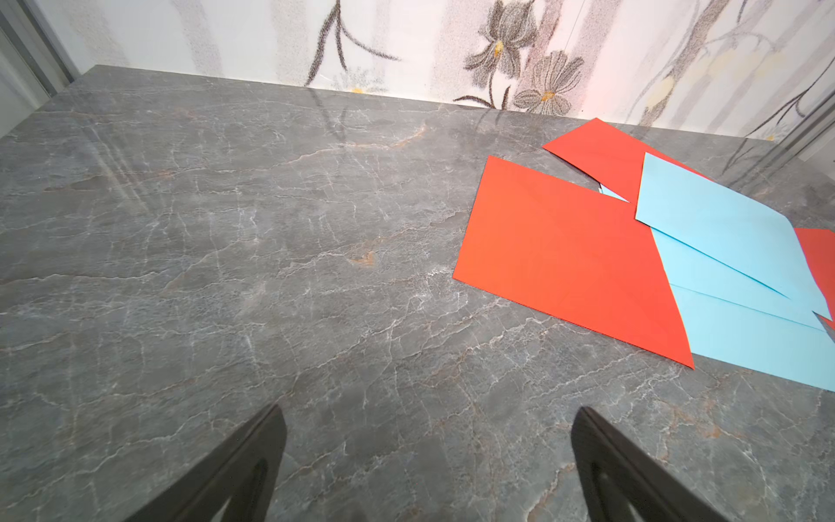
Query: If you covered the left half of this photo with your hand, would most of the light blue paper located at (x=735, y=334) still be visible?
Result: Yes
Query: To drop the light blue paper located at (x=735, y=334) out of the shot soonest, which way should the camera pan, left or right?
Result: Left
